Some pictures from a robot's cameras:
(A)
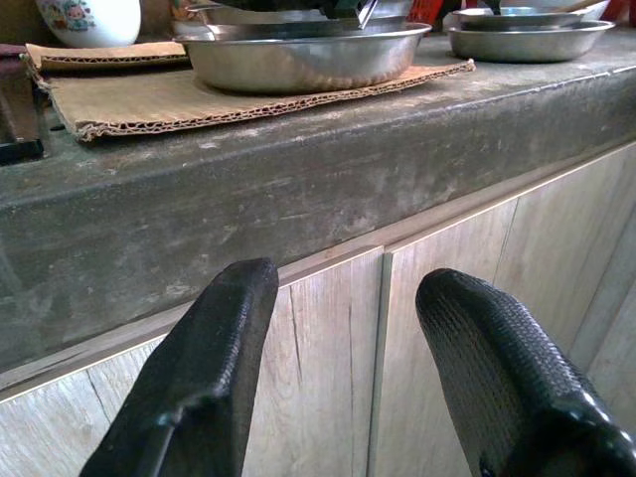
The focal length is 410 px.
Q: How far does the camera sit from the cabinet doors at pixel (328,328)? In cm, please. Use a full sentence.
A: The distance from the camera to the cabinet doors at pixel (328,328) comes out to 29.3 centimeters.
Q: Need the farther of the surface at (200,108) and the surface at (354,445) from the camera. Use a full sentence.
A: Depth comparison of the surface at (200,108) and the surface at (354,445): the farther is the surface at (354,445).
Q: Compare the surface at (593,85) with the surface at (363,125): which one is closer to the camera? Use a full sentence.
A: In this photo, of the surface at (593,85) and the surface at (363,125), the one closer to the camera is the surface at (363,125).
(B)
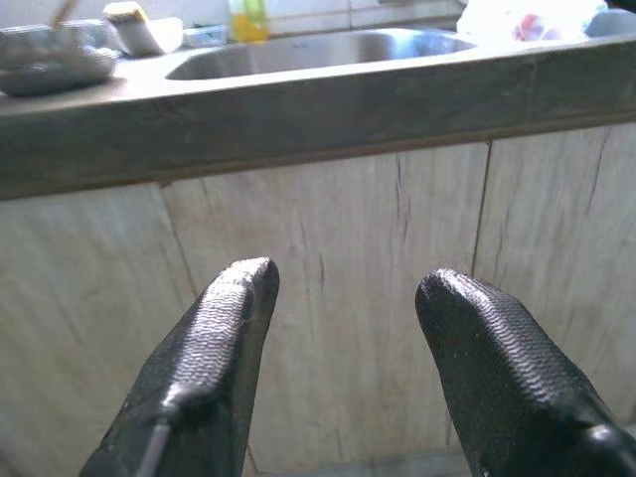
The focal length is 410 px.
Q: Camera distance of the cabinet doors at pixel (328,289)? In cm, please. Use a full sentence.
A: Relative to the camera, the cabinet doors at pixel (328,289) sit at a depth of 56.6 centimeters.
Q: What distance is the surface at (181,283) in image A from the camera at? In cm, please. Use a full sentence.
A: The distance from the camera to the surface at (181,283) in image A comes out to 20.4 centimeters.
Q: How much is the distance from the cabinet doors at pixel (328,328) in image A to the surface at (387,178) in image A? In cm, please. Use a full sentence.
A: Between the cabinet doors at pixel (328,328) in image A and the surface at (387,178) in image A, the distance is 11.5 centimeters.
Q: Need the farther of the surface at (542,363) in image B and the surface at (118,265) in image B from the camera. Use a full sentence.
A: Measured from the camera, the farther of the surface at (542,363) in image B and the surface at (118,265) in image B is the surface at (118,265) in image B.
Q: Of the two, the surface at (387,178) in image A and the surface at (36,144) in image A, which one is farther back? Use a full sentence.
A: Ranking the surface at (387,178) in image A and the surface at (36,144) in image A by depth, the farther comes out as the surface at (387,178) in image A.
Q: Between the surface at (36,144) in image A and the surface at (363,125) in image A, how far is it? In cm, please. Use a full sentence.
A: Measured in 3D, the distance from the surface at (363,125) in image A to the surface at (36,144) in image A is 16.0 centimeters.
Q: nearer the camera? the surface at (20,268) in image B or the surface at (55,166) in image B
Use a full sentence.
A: Between the surface at (20,268) in image B and the surface at (55,166) in image B, the one more in the foreground is the surface at (55,166) in image B.
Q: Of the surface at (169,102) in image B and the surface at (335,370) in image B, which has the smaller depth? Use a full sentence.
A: Of the surface at (335,370) in image B and the surface at (169,102) in image B, the one nearer the lens is the surface at (169,102) in image B.
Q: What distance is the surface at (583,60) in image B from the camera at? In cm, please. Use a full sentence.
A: The surface at (583,60) in image B has a depth from the camera of 41.2 centimeters.
